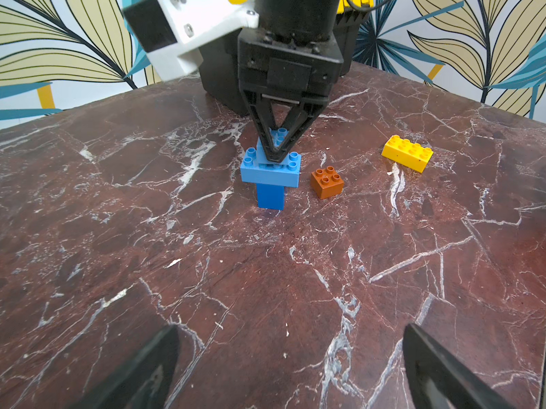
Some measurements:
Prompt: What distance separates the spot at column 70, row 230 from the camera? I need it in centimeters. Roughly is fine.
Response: 27

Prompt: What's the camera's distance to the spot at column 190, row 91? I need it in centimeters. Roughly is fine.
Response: 50

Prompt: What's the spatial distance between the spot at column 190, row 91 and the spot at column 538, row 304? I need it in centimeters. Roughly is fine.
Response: 61

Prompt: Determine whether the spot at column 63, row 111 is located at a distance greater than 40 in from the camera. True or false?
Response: false

